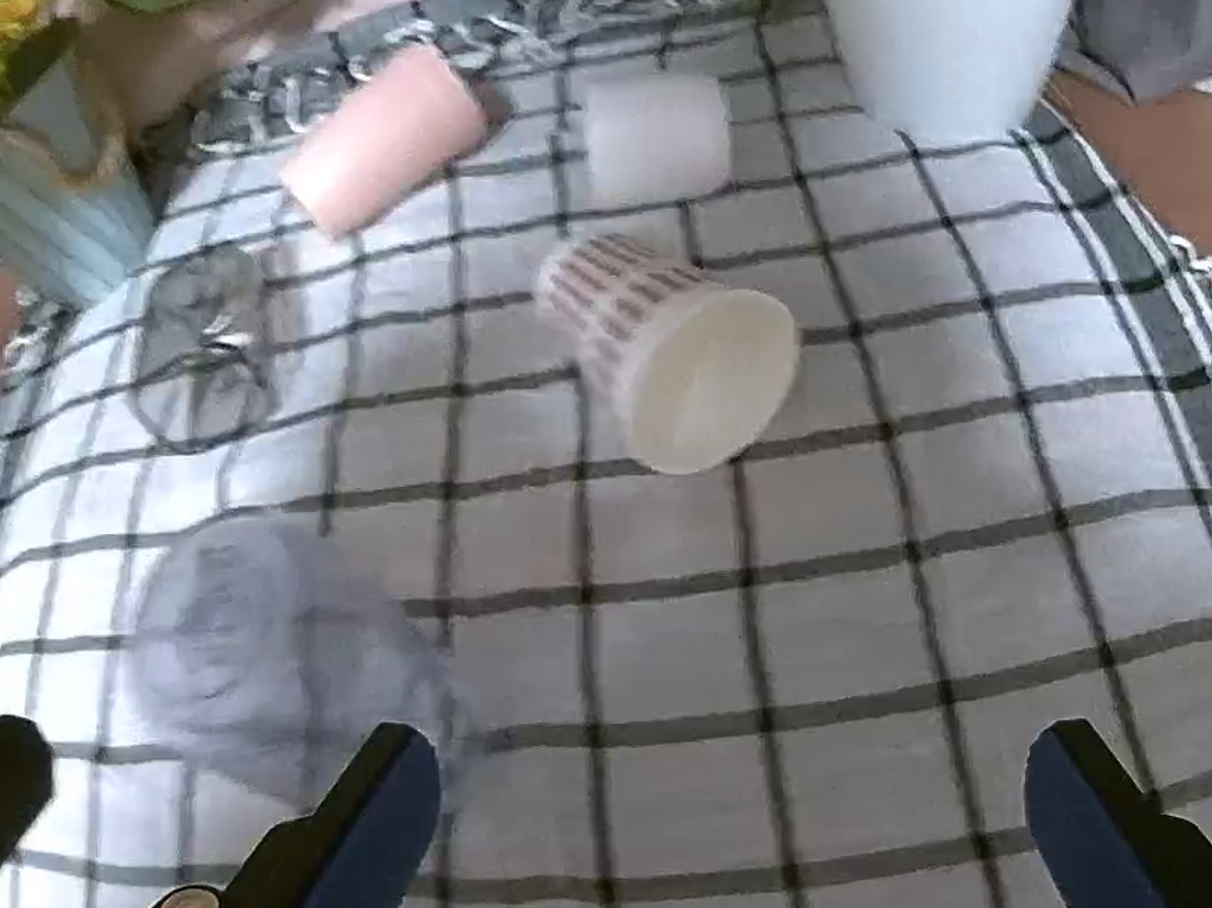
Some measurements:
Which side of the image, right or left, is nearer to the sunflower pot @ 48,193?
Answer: left
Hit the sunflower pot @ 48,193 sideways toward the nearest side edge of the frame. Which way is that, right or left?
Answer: left
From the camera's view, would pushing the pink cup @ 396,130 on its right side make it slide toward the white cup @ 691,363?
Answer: no
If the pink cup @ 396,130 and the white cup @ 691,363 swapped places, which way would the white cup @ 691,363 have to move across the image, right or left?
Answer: left
